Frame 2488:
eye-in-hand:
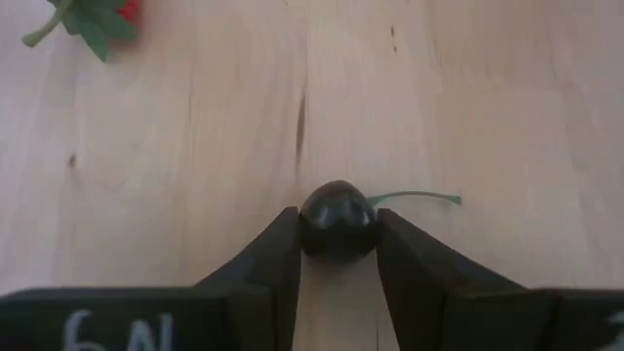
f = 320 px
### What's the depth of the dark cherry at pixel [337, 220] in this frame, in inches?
3.5 in.

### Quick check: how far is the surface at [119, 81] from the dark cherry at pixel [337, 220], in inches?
3.7 in.

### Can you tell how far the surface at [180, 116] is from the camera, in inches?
4.3 in.

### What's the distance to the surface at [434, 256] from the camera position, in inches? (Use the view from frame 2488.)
2.7 in.

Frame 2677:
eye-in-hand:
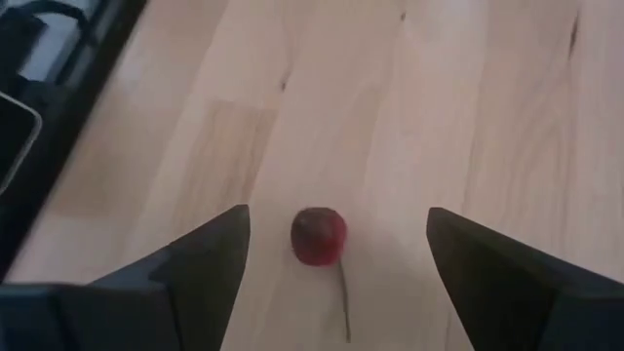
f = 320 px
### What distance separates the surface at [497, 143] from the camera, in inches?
5.4 in.

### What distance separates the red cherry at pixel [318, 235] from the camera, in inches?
4.7 in.

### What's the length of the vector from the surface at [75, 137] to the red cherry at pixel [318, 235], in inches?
4.9 in.

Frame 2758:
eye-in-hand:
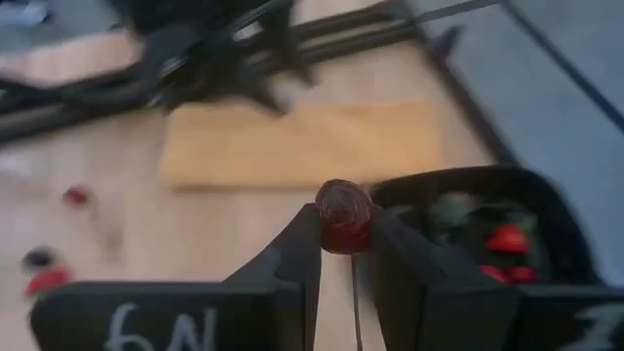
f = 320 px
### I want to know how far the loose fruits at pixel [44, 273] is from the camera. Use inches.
13.9 in.

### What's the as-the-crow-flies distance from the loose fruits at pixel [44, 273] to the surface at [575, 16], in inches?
92.9 in.

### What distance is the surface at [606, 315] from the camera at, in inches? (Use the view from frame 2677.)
2.0 in.

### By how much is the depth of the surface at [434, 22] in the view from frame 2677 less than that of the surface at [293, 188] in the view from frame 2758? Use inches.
9.3 in.

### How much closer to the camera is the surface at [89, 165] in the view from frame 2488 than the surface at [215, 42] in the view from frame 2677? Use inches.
2.1 in.

